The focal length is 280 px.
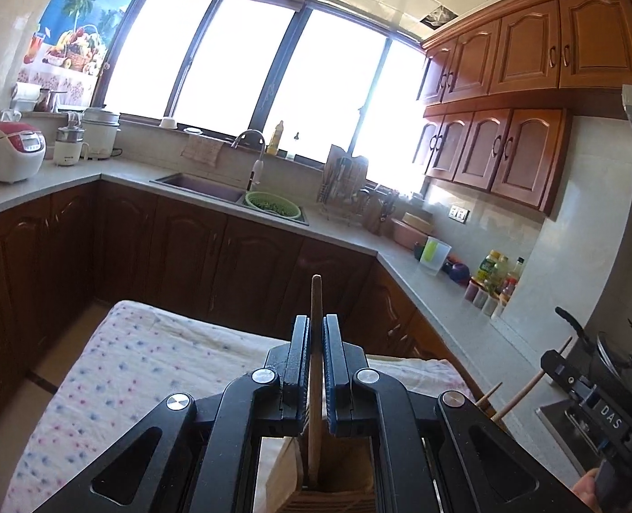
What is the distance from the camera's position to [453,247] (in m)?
1.549

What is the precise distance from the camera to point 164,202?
43.32 inches

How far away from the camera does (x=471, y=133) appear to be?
1143 millimetres

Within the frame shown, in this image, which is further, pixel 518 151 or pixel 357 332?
pixel 357 332

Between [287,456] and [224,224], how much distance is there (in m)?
1.096

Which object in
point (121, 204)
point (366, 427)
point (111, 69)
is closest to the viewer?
point (366, 427)

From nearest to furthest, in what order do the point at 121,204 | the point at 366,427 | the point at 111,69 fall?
the point at 366,427 < the point at 121,204 < the point at 111,69

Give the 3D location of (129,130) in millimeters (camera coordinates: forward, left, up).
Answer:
(1409, 1237, 838)

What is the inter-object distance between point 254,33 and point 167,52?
649 mm

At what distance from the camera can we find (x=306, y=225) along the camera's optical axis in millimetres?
1295

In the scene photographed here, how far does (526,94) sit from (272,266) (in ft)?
4.388

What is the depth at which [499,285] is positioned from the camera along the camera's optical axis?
1054 mm

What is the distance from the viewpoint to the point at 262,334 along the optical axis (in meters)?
1.417

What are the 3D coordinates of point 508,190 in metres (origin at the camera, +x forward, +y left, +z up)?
(0.882, -0.759, 0.258)

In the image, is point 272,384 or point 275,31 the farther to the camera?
point 275,31

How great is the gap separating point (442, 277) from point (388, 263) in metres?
0.321

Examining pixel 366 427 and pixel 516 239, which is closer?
pixel 366 427

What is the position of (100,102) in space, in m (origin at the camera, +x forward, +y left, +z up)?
(1.361, 1.603, 1.145)

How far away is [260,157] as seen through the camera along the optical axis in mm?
1497

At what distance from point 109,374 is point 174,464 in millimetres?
388

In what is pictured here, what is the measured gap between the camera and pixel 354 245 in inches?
50.88

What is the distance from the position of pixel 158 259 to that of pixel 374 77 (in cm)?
180.3

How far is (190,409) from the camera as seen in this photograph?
6.2cm
